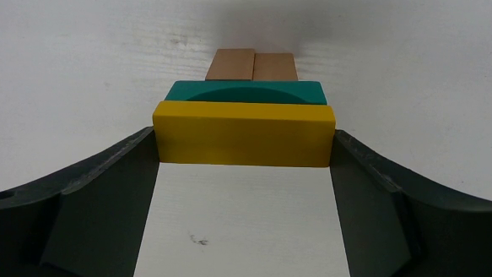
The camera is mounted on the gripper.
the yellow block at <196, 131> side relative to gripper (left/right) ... Left
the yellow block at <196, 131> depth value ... 0.135 m
